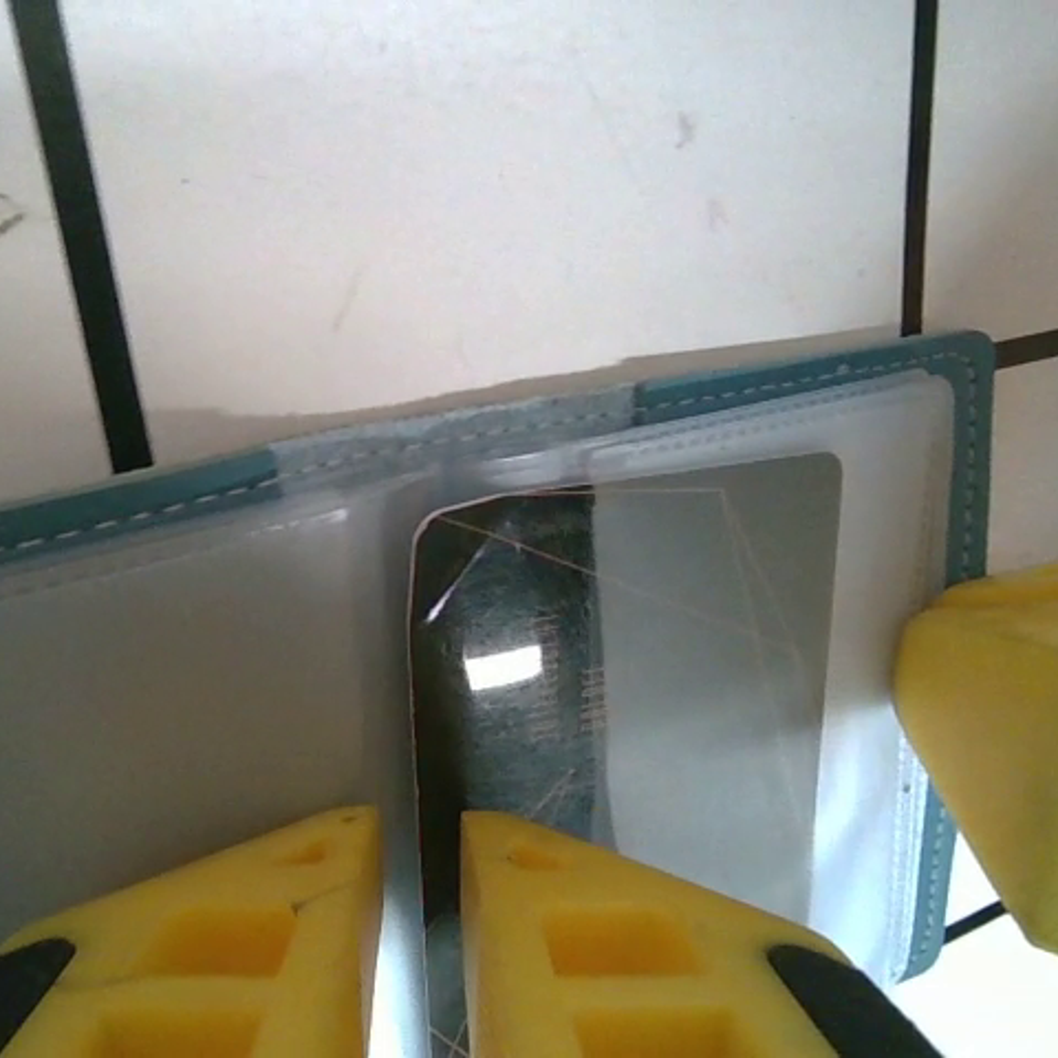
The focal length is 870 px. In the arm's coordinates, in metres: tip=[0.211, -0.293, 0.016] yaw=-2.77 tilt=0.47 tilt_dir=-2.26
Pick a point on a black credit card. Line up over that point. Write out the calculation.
Black credit card: at (589, 664)
Going straight down, the gripper lands at: (399, 826)
Error right in the image ≈ 0.025 m
Error up in the image ≈ 0.016 m
Image right, in the arm's axes = (cos(yaw), sin(yaw)) = (cos(-2.77), sin(-2.77)) = (-0.932, -0.363)
Image up, in the arm's axes = (-sin(yaw), cos(yaw)) = (0.363, -0.932)
Move = error right × image right + error up × image up = 0.025 × (-0.932, -0.363) + 0.016 × (0.363, -0.932) = (-0.017, -0.024) m
Goal = tip + move = (0.211, -0.293) + (-0.017, -0.024) = (0.194, -0.317) m
Length of the move = √((-0.017)² + (-0.024)²) = 0.029 m
Lined up already (within 0.02 m)? 0.029 ≥ 0.02, so no
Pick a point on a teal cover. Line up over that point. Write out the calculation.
Teal cover: at (810, 380)
Going straight down, the gripper lands at: (399, 826)
Error right in the image ≈ 0.055 m
Error up in the image ≈ 0.048 m
Image right, in the arm's axes = (cos(yaw), sin(yaw)) = (cos(-2.77), sin(-2.77)) = (-0.932, -0.363)
Image up, in the arm's axes = (-sin(yaw), cos(yaw)) = (0.363, -0.932)
Move = error right × image right + error up × image up = 0.055 × (-0.932, -0.363) + 0.048 × (0.363, -0.932) = (-0.034, -0.065) m
Goal = tip + move = (0.211, -0.293) + (-0.034, -0.065) = (0.177, -0.358) m
Length of the move = √((-0.034)² + (-0.065)²) = 0.073 m
Lined up already (within 0.02 m)? 0.073 ≥ 0.02, so no
